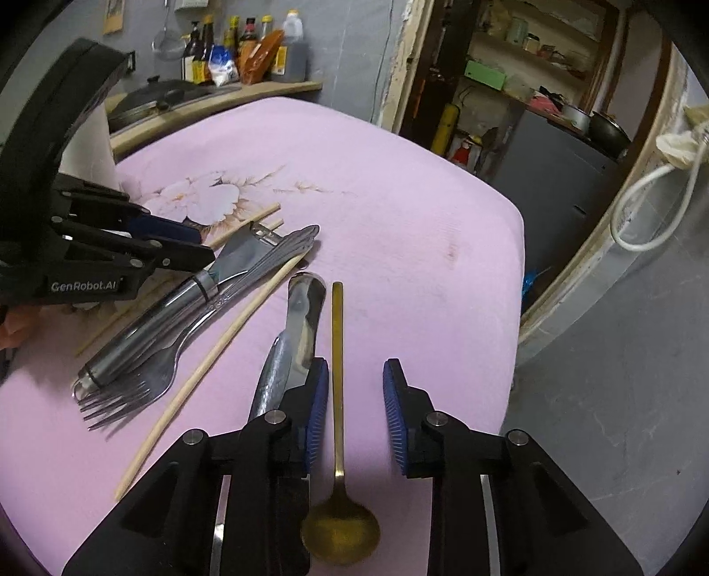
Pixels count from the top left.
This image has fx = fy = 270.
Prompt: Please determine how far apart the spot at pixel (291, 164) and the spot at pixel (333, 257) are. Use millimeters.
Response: 135mm

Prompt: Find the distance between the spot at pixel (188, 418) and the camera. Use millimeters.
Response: 102mm

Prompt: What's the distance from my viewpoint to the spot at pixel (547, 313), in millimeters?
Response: 759mm

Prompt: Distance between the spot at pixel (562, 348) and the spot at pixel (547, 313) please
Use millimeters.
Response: 134mm

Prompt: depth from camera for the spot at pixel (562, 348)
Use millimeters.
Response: 703mm

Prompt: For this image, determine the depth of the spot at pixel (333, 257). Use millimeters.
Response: 179mm

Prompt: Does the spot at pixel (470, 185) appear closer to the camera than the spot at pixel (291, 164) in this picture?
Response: no

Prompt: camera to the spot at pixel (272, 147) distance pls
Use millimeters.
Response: 266mm

